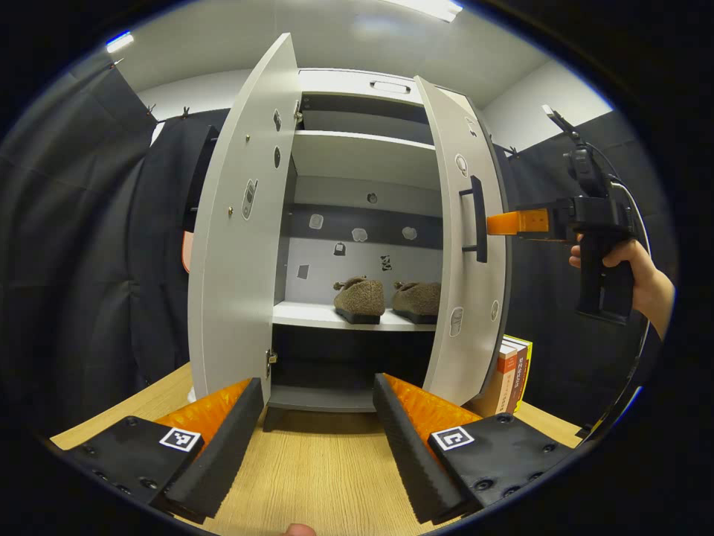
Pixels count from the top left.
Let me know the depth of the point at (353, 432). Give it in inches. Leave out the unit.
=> 17.8
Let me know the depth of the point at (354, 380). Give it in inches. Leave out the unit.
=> 21.7
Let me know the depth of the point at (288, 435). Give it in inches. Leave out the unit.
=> 15.8
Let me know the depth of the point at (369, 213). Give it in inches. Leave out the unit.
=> 32.8
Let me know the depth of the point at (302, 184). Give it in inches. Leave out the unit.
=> 31.5
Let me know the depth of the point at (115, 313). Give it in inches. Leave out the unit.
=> 21.5
